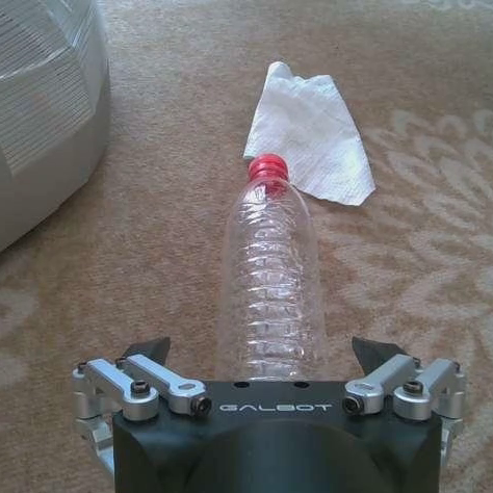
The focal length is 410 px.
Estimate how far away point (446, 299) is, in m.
0.299
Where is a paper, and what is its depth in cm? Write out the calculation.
Location: (303, 124)
Edges: (253, 117), (363, 148)
Size in pixels = sqrt((363 - 253)^2 + (148 - 117)^2) = 114 px
Real size: about 11.3 cm
Distance from the camera = focal length * real size / size in pixels = 410 * 11.3 / 114 = 40.6 cm
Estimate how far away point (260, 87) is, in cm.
48.4
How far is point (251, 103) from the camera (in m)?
0.461
